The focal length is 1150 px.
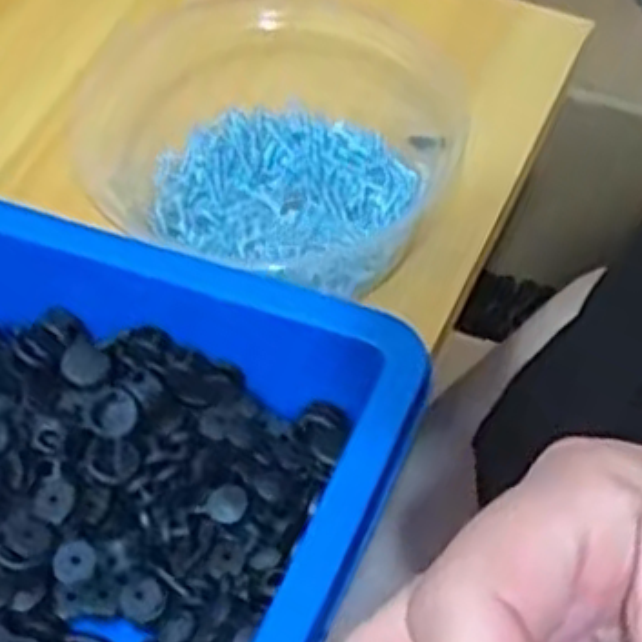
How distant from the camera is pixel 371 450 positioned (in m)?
0.339

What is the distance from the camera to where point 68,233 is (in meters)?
0.382

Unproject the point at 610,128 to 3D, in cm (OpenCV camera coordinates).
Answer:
(22.4, -14.8, 89.5)

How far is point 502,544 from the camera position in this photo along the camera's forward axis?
174mm

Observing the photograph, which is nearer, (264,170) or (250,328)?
(250,328)

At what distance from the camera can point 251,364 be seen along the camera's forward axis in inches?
14.91

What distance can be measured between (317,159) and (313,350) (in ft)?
0.421

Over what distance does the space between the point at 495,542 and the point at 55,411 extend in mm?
242

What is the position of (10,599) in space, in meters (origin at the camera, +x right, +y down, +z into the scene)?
(-0.094, 0.084, 0.345)

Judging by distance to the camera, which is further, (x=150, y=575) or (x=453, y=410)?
(x=453, y=410)

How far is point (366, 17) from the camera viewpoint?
1.868ft

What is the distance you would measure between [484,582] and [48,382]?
0.249 m

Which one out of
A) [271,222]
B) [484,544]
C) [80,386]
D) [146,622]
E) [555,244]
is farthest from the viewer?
[555,244]

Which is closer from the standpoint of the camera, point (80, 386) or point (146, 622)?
point (146, 622)

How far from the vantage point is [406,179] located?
448mm

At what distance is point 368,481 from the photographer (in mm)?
335

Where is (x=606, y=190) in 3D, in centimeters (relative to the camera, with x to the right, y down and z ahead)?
(23.3, -10.6, 93.8)

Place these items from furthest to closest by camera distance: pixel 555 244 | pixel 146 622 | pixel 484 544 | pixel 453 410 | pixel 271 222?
pixel 555 244, pixel 453 410, pixel 271 222, pixel 146 622, pixel 484 544

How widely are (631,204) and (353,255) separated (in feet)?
1.889

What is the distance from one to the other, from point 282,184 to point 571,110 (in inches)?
19.04

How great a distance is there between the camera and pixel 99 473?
0.370 metres

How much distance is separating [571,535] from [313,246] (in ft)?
0.905

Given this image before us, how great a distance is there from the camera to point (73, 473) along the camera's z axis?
0.368m
